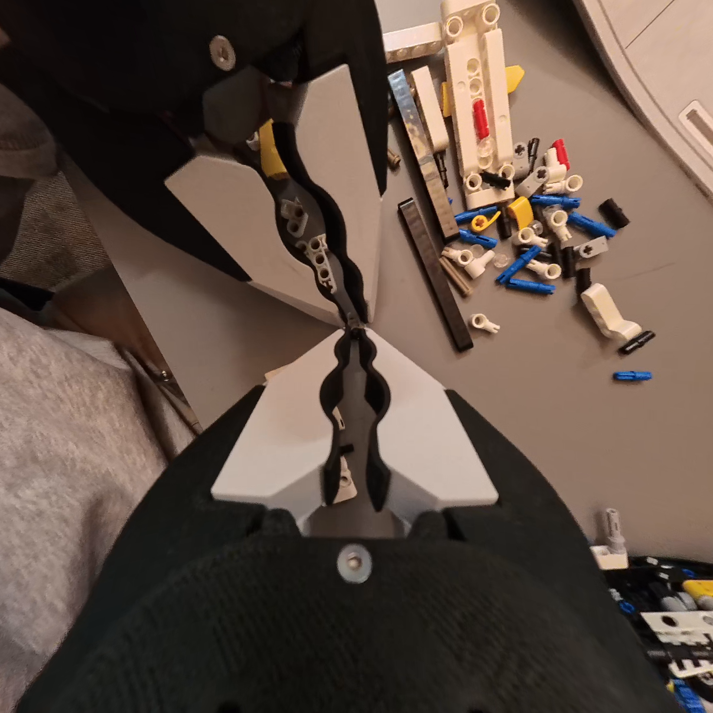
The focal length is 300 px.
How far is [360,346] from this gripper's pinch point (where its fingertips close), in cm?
2.7

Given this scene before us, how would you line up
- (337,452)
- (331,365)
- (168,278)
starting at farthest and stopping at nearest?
(168,278), (331,365), (337,452)

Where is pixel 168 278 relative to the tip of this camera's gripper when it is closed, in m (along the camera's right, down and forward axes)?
(-0.111, -0.032, 0.025)

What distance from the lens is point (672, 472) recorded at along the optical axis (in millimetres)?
170

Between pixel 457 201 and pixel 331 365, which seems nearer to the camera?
pixel 331 365

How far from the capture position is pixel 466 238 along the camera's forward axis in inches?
6.24

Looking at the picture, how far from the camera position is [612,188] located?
15.4cm

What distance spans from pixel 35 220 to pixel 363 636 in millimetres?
1353

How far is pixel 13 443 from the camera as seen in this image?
182 mm

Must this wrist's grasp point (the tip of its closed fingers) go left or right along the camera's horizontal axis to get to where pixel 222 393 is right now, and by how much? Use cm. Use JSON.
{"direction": "left", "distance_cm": 8.3}

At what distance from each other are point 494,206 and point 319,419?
0.144 metres

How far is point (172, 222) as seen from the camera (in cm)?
9.2

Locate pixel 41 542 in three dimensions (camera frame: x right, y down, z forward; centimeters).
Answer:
(-16.9, 10.0, 16.0)

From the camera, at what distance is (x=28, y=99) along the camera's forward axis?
6.7 cm

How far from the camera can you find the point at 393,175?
0.161 metres

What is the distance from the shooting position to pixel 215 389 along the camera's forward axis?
185 mm

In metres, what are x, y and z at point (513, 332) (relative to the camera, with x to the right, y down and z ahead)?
(0.088, -0.013, 0.167)

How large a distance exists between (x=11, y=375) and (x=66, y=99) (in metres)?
0.184

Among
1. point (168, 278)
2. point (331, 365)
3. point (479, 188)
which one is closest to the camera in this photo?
point (331, 365)

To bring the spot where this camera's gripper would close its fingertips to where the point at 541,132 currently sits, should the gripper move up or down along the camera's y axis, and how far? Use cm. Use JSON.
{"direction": "up", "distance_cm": 10.0}

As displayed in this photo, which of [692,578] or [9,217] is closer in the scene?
[692,578]

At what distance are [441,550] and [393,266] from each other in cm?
14.3

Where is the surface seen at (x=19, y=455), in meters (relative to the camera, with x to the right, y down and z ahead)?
(-0.203, 0.059, 0.180)

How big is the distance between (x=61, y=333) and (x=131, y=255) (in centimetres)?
14.4

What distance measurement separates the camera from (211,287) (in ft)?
0.578

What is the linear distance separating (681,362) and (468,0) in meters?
0.206
